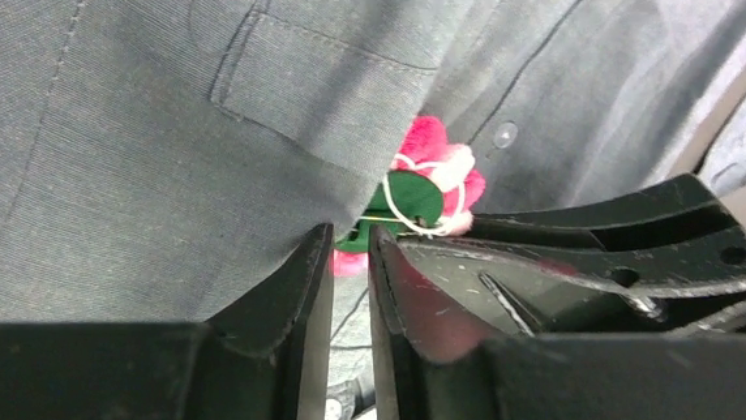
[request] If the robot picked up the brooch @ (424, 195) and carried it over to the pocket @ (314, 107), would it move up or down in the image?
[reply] up
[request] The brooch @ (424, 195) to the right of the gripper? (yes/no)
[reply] Yes.
